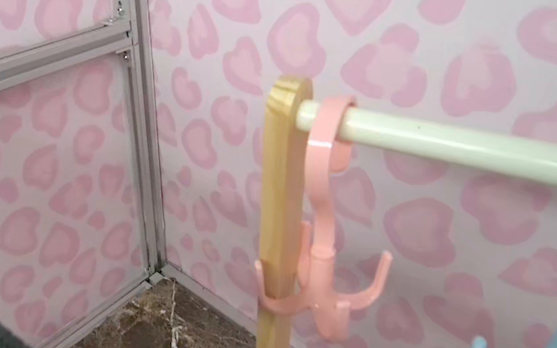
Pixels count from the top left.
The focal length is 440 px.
From where the picture was taken, the point at <238, 56> is about 0.554 m away.
Measured from the camera, the point at <167, 31> sits behind the point at <532, 17> by 0.192 m.
Of the point at <280, 27> and the point at <280, 316>, nearest the camera position is the point at <280, 316>.
Seen from the camera, the point at <229, 229> lies at a depth of 0.677 m.
Seen from the camera, the point at <231, 329> lies at a depth of 0.676 m.
Measured point to point, the point at <231, 329> and the point at <229, 229> are 0.144 m apart.
